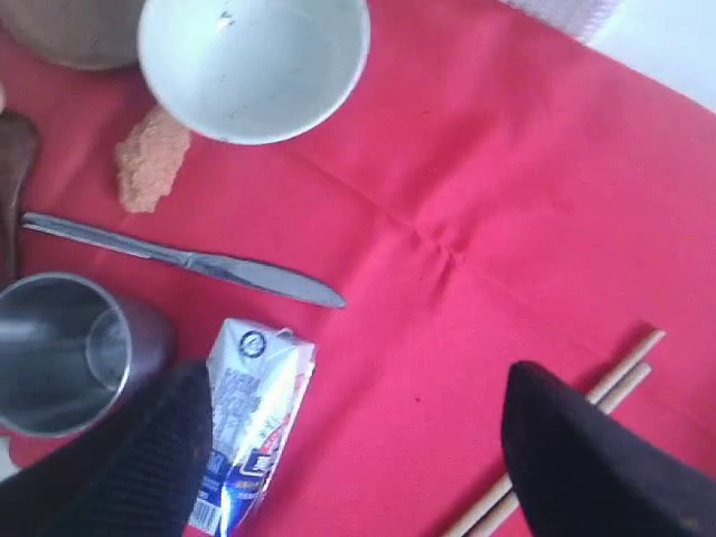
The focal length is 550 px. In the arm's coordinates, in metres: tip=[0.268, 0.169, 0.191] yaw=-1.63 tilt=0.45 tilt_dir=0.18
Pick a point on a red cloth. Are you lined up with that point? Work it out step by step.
Red cloth: at (503, 200)
Spot straight below the gripper: (390, 330)
Offset right in the image ~ 0.066 m
Offset up in the image ~ 0.078 m
Image right, in the arm's axes = (cos(yaw), sin(yaw)) = (cos(-1.63), sin(-1.63)) = (-0.059, -0.998)
Image up, in the arm's axes = (-sin(yaw), cos(yaw)) = (0.998, -0.059)
Move = offset right * image right + offset up * image up = 0.066 * (-0.059, -0.998) + 0.078 * (0.998, -0.059) = (0.074, -0.070) m
New position = tip + move = (0.268, 0.169) + (0.074, -0.070) = (0.342, 0.099) m
Distance to move = sqrt(0.074**2 + (-0.070)**2) = 0.102 m
Lined up (within 0.02 m)? 0.102 >= 0.02, so no
